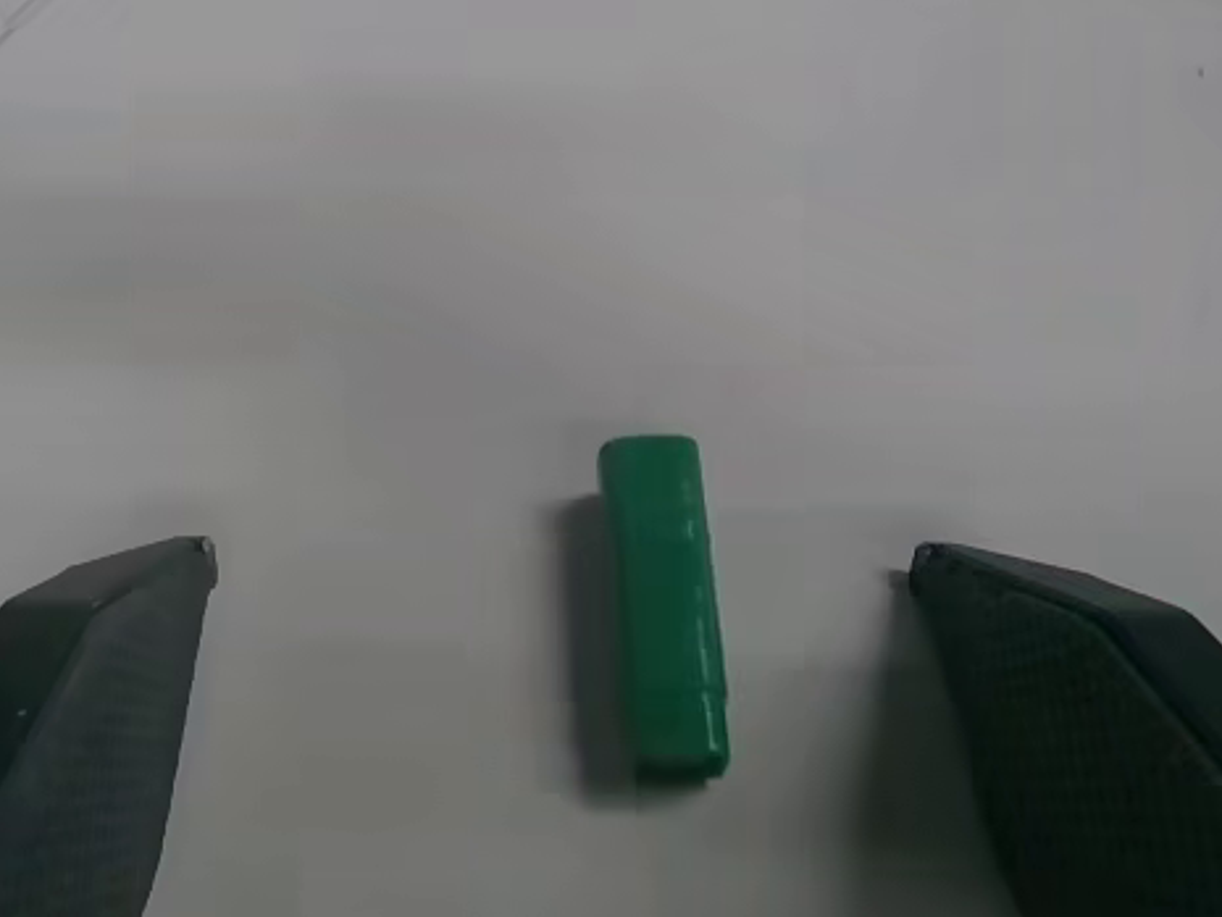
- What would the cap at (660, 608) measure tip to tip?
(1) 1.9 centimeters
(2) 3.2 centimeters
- 2
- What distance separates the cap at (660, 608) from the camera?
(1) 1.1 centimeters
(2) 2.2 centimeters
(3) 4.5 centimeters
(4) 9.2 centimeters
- 4
